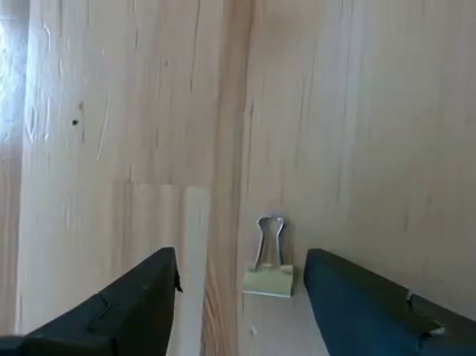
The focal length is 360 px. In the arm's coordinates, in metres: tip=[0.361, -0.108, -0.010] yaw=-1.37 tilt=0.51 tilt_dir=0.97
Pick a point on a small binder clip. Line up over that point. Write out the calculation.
Small binder clip: pixel (266, 282)
Going straight down, the gripper lands at: (256, 262)
Gap right in the picture: about 0.004 m
Gap up in the picture: about -0.006 m
Picture right, in the arm's axes = (cos(yaw), sin(yaw)) = (cos(-1.37), sin(-1.37)) = (0.199, -0.980)
Picture up, in the arm's axes = (-sin(yaw), cos(yaw)) = (0.980, 0.199)
Move = gap right * picture right + gap up * picture up = 0.004 * (0.199, -0.980) + (-0.006) * (0.980, 0.199) = (-0.005, -0.005) m
Target = tip + move = (0.361, -0.108) + (-0.005, -0.005) = (0.356, -0.113) m
Length of the move = sqrt((-0.005)^2 + (-0.005)^2) = 0.007 m
Lined up already (within 0.02 m)? 0.007 < 0.02, so yes
